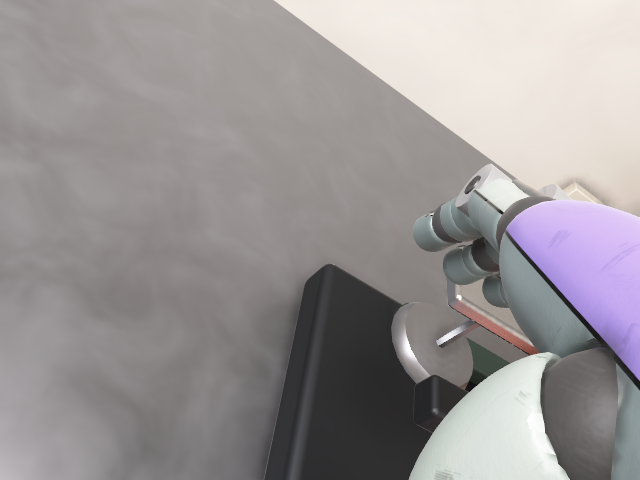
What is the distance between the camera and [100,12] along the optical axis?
1.572ft

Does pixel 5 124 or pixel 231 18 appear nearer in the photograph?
pixel 5 124

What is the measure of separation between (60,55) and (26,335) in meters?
0.218

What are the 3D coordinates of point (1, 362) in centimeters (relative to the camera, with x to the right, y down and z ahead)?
(-15.6, 6.0, 29.7)

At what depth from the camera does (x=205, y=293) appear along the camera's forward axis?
1.285 feet

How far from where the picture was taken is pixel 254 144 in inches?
19.79

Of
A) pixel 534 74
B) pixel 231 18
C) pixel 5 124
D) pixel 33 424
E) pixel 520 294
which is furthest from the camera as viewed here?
pixel 534 74

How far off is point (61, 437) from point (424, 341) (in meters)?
0.189

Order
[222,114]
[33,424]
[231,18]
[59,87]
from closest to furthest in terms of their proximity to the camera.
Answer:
[33,424]
[59,87]
[222,114]
[231,18]

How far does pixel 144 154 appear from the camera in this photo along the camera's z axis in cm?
42.5

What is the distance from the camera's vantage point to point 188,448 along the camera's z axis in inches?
12.96

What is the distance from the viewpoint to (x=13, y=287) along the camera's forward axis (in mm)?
321

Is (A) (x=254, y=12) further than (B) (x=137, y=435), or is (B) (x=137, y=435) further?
(A) (x=254, y=12)

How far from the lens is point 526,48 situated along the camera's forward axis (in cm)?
138.6

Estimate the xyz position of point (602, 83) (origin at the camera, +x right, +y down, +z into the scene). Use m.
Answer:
(0.661, -0.366, 1.420)

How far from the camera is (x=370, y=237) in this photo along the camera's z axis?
52.7 centimetres

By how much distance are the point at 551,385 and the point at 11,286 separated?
0.308 metres

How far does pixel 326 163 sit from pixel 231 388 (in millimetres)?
249

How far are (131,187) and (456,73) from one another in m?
1.200

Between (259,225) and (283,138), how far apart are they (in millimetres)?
110

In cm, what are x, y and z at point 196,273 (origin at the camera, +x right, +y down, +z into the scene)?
(-8.1, 2.2, 39.6)

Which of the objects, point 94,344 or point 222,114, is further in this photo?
point 222,114

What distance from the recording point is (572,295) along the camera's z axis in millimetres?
90
